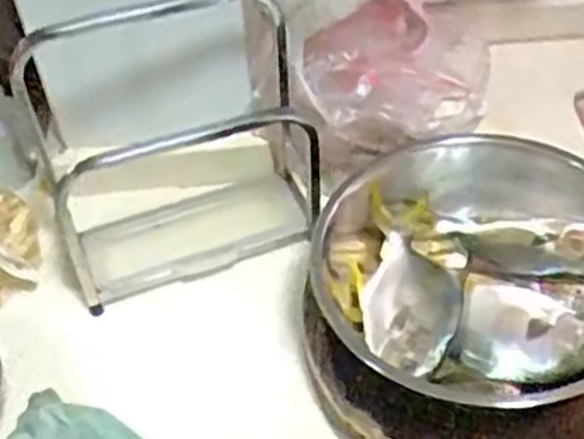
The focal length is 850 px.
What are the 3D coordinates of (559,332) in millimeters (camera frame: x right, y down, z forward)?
(203, 86, 634)

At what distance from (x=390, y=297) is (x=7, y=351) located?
0.334 meters

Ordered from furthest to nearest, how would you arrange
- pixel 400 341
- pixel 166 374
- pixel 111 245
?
pixel 111 245 → pixel 166 374 → pixel 400 341

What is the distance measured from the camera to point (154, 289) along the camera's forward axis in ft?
2.515

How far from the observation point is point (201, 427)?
0.688 metres

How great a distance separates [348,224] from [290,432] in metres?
0.183

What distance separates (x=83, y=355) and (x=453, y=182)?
35.5cm

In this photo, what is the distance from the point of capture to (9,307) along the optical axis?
0.780 metres

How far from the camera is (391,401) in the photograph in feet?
2.079

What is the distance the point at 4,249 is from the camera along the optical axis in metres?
0.756

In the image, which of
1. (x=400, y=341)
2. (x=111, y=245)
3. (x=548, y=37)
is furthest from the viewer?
(x=548, y=37)

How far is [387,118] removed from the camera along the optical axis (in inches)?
29.96

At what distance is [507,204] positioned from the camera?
74.8cm

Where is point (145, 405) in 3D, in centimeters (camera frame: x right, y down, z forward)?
(-12.0, 15.3, 70.0)

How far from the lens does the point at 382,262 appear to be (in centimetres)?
71.6

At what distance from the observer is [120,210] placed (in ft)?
2.941

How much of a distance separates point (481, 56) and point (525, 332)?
1.156ft

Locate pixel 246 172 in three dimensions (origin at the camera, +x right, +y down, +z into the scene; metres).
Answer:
(-0.045, -0.048, 0.864)

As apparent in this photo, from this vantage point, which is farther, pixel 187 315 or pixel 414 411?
pixel 187 315

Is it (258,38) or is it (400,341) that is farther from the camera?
(258,38)

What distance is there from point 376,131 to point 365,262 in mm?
125

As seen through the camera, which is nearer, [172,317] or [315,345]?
[315,345]

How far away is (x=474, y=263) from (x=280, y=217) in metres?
0.222
